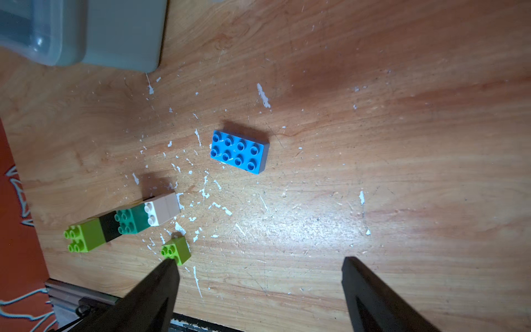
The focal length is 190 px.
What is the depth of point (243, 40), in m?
0.204
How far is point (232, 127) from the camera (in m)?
0.226
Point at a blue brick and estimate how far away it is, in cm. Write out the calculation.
Position in the image: (240, 152)
Opposite edges: (212, 146), (266, 159)
Size in pixels = sqrt((266 - 212)^2 + (159 - 146)^2) = 56 px
Physical size ≈ 6.5 cm
Distance = focal length * physical size / size in pixels = 190 * 6.5 / 56 = 22.1 cm
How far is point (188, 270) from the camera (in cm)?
29.8
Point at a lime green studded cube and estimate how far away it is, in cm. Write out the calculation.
Position in the image: (174, 250)
Opposite edges: (169, 241), (186, 261)
Size in pixels = sqrt((186 - 169)^2 + (261 - 241)^2) = 26 px
Physical size ≈ 3.7 cm
Distance = focal length * physical size / size in pixels = 190 * 3.7 / 26 = 27.0 cm
